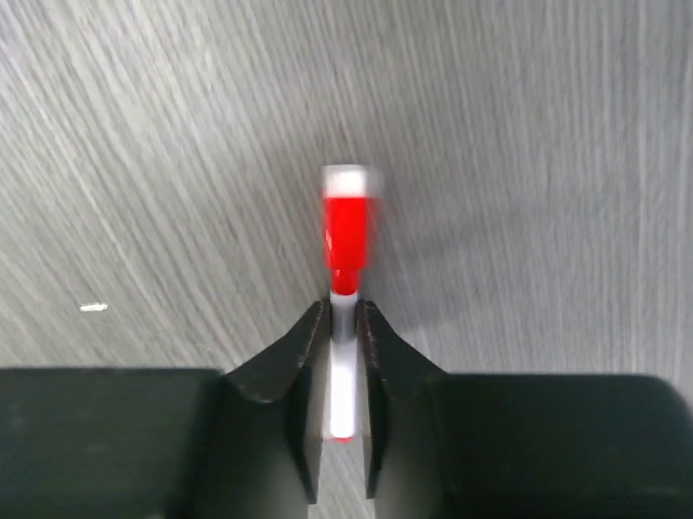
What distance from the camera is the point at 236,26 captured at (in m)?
0.111

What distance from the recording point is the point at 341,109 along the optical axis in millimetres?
122

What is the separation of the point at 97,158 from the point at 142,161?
0.041 feet

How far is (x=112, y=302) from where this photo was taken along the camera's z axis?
143 mm

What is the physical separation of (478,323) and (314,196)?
79 mm

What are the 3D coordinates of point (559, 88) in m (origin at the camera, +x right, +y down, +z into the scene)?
(0.063, -0.051, 0.125)

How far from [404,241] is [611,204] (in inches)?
2.85

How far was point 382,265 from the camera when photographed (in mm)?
146

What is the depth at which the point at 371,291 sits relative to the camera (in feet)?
0.493

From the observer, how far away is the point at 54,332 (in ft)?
0.480

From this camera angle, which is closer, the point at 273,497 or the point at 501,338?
the point at 273,497

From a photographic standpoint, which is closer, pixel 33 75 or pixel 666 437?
pixel 666 437

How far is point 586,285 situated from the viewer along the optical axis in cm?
15.8

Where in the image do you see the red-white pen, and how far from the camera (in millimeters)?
(347, 231), 129 millimeters

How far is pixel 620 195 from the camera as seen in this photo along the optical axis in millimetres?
143

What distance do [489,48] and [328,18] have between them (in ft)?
0.151

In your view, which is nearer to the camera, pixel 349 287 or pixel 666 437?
pixel 666 437

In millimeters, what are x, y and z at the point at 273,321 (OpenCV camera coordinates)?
(-27, 22, 152)
